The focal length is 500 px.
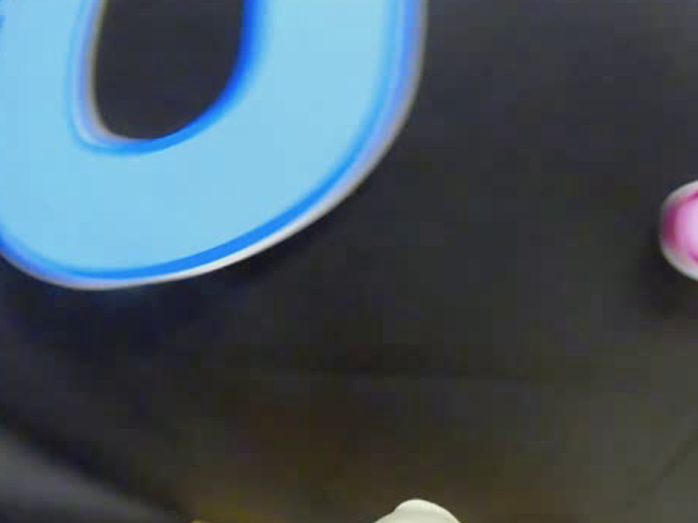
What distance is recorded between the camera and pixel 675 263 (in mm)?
182

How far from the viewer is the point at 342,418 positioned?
271 millimetres

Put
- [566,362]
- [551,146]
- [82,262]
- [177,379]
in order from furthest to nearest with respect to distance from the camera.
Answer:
[177,379], [82,262], [566,362], [551,146]

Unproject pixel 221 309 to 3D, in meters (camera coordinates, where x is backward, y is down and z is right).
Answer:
(-0.250, 0.025, -0.068)

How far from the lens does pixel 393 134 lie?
0.199m

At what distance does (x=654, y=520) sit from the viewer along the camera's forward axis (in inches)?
10.72

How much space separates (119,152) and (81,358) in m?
0.161

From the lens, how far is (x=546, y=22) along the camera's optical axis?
171mm

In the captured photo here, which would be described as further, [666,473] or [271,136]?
[666,473]

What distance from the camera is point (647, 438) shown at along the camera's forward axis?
0.226 m

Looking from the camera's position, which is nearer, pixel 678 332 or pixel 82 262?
pixel 678 332

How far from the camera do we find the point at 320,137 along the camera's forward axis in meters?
0.204

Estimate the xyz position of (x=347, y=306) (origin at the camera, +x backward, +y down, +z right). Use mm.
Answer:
(-233, 24, -1)

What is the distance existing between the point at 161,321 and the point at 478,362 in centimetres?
17.6

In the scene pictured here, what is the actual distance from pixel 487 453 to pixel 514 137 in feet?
0.675

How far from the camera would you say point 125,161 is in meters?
0.228

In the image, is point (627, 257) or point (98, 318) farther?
point (98, 318)

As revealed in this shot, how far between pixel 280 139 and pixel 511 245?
11.4cm

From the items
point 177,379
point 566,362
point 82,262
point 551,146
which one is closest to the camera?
point 551,146

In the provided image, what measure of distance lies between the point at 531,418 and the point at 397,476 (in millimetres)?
110

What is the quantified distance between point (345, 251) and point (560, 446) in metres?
0.179

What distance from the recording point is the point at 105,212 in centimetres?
23.7

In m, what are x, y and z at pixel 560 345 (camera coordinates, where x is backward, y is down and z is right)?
(-0.213, 0.044, 0.100)
